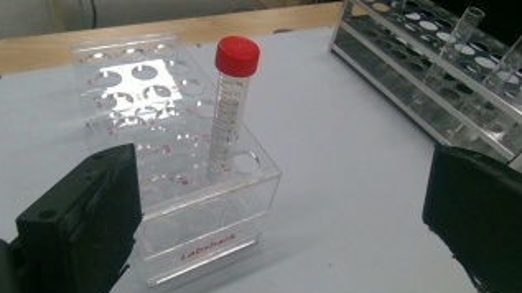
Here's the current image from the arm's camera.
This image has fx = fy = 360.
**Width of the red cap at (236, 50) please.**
~0.8 inches

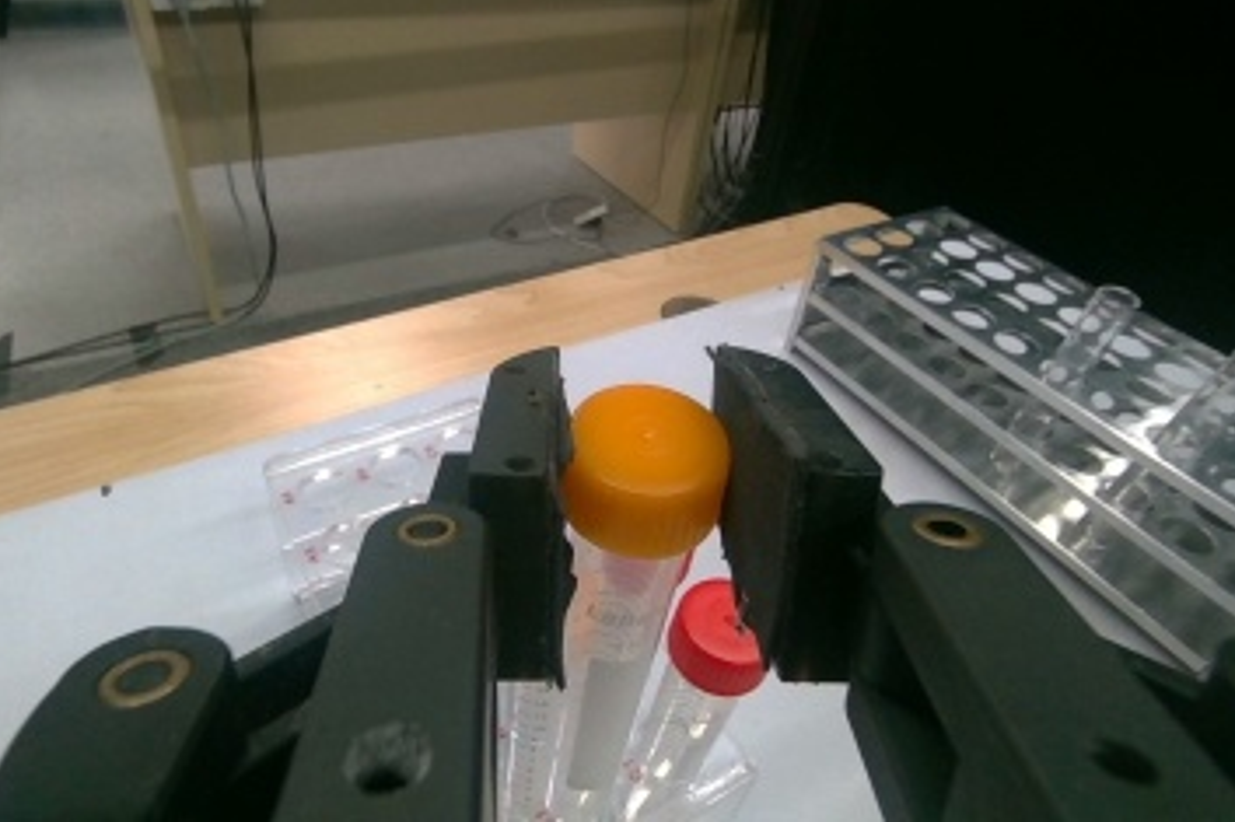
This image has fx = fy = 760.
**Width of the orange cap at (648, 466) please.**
~0.8 inches

